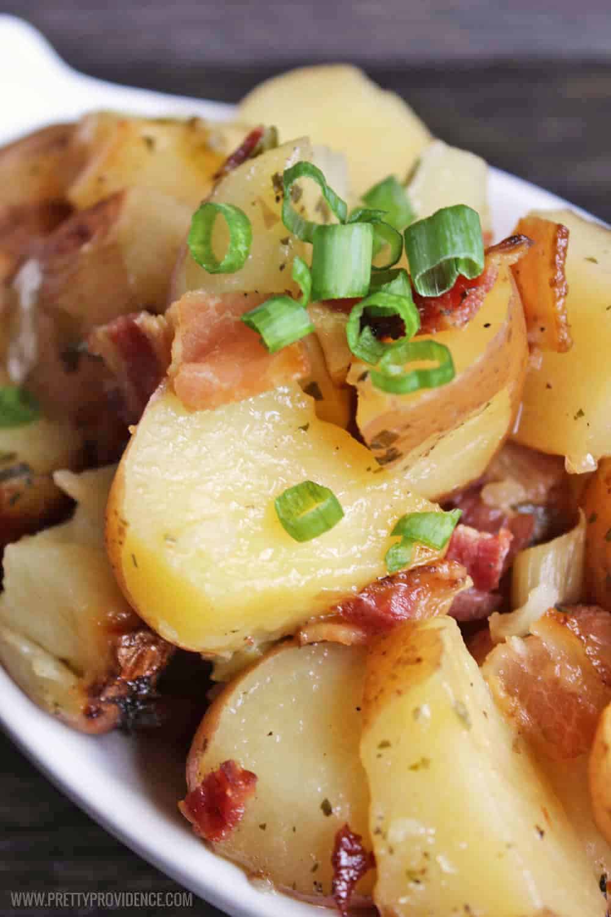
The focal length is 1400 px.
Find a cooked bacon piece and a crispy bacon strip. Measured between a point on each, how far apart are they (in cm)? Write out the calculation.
Cooked bacon piece: at (405, 597), depth: about 20.5 cm
Crispy bacon strip: at (225, 351), depth: about 20.6 cm
Offset in the image plane: about 4.5 cm
Depth offset = 20.6 - 20.5 = 0.1 cm
Total distance = sqrt(offset in the image plane^2 + depth offset^2) = sqrt(4.5^2 + 0.1^2) = 4.5 cm
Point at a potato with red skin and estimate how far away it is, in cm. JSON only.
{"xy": [291, 763], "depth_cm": 20.3}
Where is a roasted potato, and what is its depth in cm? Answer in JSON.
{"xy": [236, 526], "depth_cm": 20.0}
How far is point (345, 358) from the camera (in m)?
0.206
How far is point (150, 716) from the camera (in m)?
0.223
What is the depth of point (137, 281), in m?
0.248
